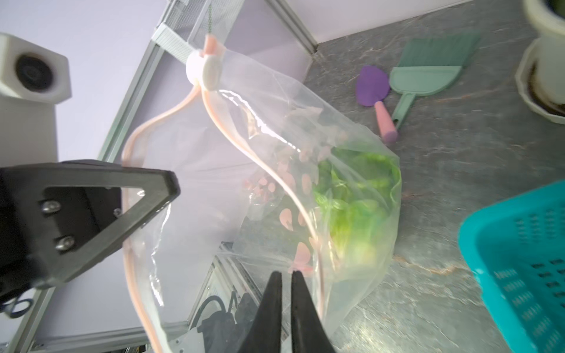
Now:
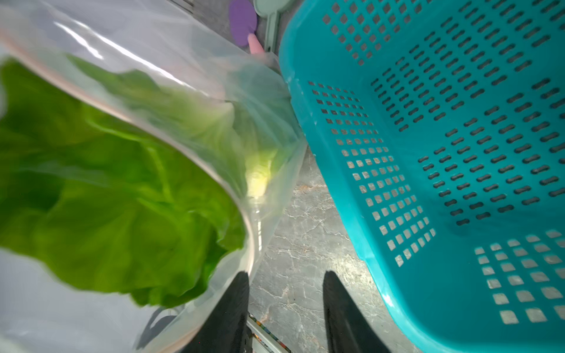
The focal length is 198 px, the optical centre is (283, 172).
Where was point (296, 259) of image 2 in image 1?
[371, 322]
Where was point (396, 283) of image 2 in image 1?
out of view
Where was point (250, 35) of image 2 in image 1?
[377, 102]
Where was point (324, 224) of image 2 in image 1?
[416, 305]
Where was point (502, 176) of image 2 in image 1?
out of view
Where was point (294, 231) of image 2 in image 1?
[375, 295]
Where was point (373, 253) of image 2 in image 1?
out of view
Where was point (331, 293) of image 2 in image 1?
on the gripper
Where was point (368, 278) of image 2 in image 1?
out of view
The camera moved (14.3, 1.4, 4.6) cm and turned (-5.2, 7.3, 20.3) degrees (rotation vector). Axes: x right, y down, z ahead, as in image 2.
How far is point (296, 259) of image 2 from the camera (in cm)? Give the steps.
In image 1: (371, 322)
Lens distortion: small, but non-square pixels can throw off triangulation
Depth by eye ≈ 31.0 cm
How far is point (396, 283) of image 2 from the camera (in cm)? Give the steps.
In image 1: out of view, so can't triangulate
Depth by eye ≈ 12.8 cm
